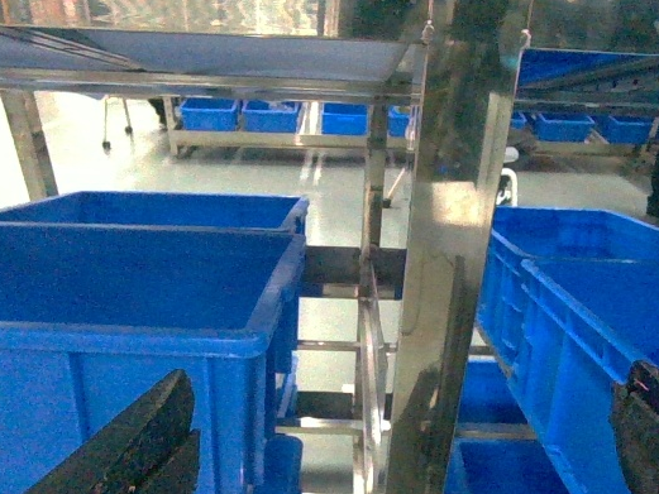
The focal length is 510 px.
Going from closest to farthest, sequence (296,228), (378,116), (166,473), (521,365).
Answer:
(166,473)
(521,365)
(296,228)
(378,116)

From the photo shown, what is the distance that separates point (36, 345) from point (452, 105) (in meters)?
0.33

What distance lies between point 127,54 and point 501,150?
0.924 ft

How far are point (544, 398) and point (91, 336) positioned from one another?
0.43 m

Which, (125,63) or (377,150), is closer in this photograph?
(125,63)

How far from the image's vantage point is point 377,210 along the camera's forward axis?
103.9cm

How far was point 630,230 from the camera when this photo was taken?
3.090 ft

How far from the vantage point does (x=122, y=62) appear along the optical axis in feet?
1.41

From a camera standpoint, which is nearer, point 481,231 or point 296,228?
point 481,231

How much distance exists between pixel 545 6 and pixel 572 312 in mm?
344

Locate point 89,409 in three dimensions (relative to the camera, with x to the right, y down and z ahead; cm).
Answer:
(-18.3, 12.6, 39.7)

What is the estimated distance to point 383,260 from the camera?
1.10m

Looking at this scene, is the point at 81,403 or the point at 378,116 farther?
the point at 378,116

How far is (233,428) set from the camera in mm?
397

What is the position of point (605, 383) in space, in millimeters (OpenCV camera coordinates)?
(225, 112, 397)

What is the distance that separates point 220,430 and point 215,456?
0.078 feet

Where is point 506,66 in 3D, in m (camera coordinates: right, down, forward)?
(0.069, -0.070, 0.197)

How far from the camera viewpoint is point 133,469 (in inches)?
3.18

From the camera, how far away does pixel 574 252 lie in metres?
1.06

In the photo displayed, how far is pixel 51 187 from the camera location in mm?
1074

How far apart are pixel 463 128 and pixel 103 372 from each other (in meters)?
0.32

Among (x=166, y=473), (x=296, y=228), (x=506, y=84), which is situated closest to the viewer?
(x=166, y=473)

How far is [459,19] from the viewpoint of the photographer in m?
0.19
